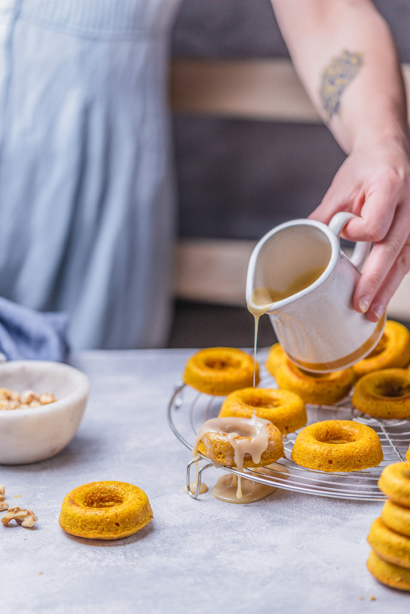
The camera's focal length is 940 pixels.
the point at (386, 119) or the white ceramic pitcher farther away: The point at (386, 119).
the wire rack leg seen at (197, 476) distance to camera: 67 centimeters.
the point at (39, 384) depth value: 78 centimeters.
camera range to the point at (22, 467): 72 centimeters.
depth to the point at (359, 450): 66 centimeters.
